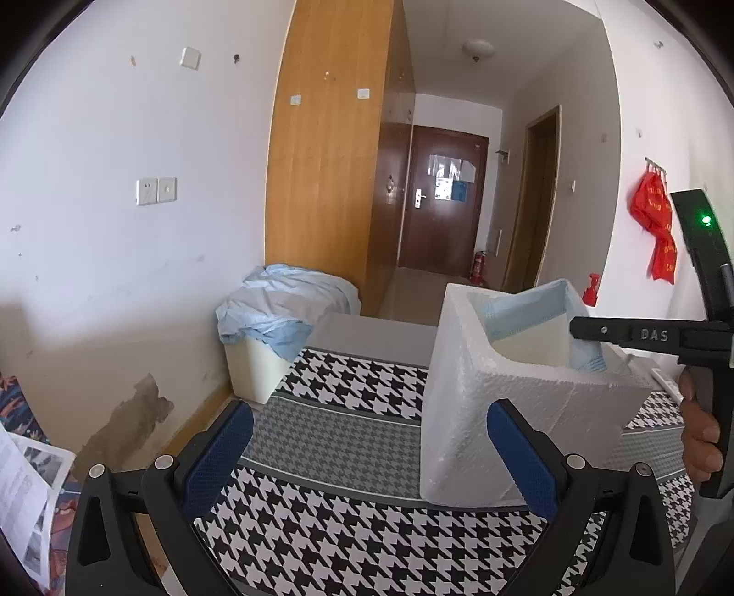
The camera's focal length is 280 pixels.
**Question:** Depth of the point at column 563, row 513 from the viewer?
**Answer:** 4.5 cm

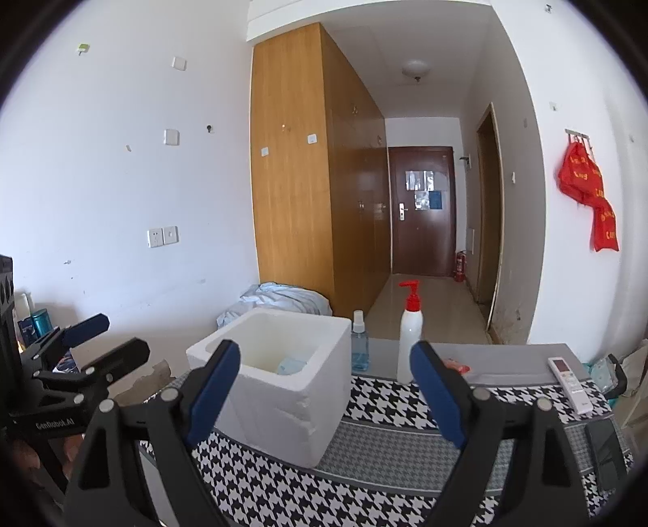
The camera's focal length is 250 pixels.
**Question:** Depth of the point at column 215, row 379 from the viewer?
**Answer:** 8.5 cm

